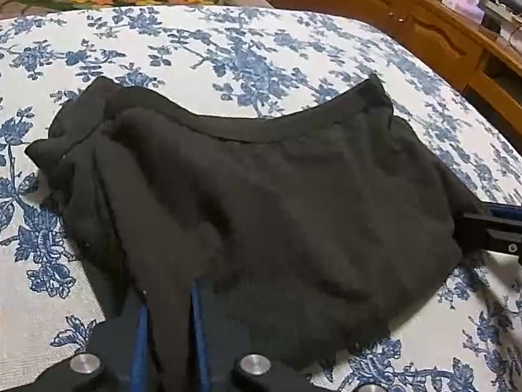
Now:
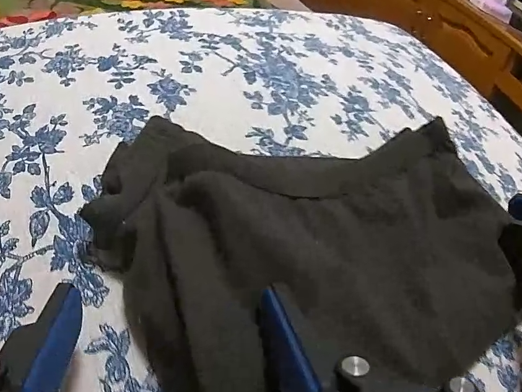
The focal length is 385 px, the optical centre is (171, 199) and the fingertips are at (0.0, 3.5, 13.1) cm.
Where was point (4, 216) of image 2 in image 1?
out of view
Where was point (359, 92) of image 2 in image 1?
[330, 85]
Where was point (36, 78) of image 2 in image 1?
[3, 73]
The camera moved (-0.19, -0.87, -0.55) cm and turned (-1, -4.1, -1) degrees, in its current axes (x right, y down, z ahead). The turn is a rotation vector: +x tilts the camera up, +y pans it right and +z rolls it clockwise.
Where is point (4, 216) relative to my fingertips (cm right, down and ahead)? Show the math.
Same point in image 1: out of view, so can't triangulate
Depth by eye ≈ 17.5 cm
Right of the camera ≈ -8.1 cm
Down from the camera ≈ 0.8 cm
From the fingertips = (right, down, depth) − fingertips = (-8.1, 0.8, 17.5) − (0.0, 3.5, 13.1) = (-8.1, -2.7, 4.4) cm
Is that point where the fingertips would close? no
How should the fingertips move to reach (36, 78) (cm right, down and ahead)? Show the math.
Same point in image 1: (3, 73)
Lens distortion: too large to triangulate
Depth by eye ≈ 25.5 cm
Right of the camera ≈ -9.7 cm
Down from the camera ≈ -8.7 cm
From the fingertips = (right, down, depth) − fingertips = (-9.7, -8.7, 25.5) − (0.0, 3.5, 13.1) = (-9.7, -12.2, 12.4) cm
Is that point where the fingertips would close? no
